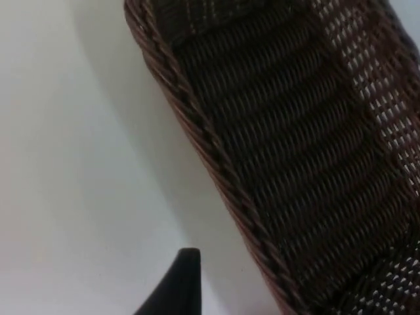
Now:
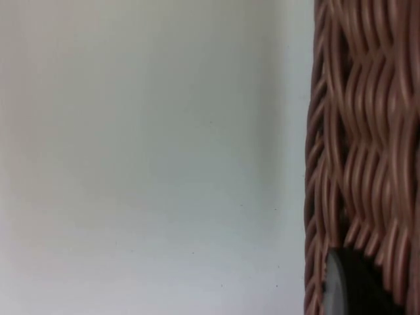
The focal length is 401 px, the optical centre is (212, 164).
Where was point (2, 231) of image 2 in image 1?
out of view
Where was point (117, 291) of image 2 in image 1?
[126, 296]
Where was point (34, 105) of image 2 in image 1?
out of view
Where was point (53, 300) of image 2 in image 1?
out of view
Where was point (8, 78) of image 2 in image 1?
out of view
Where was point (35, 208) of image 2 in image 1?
[14, 225]
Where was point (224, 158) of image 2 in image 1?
hidden
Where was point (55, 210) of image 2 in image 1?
[36, 223]
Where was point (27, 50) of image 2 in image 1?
out of view
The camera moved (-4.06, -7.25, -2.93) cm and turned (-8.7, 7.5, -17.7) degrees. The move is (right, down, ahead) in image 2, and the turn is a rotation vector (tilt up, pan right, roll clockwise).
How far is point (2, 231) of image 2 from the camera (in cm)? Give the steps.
Same point in image 1: out of view, so can't triangulate
Depth ≈ 25.9 cm
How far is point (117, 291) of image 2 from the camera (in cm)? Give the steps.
Same point in image 1: (126, 296)
Lens distortion: small
With the camera's turn undone = (126, 296) rotated by (8.7, -7.5, 17.7) degrees = (46, 196)
Parallax in y = 196 − 291 = -95 px
Pixels from centre = 196 − 164 = 32 px
Depth = (focal length × move down − pixels from centre × move ahead) / parallax = (401 × (-7.25) − 32 × (-2.93)) / (-95) = (-2907.25 − (-93.76)) / (-95) = -2813.49 / (-95) = 29.6 cm
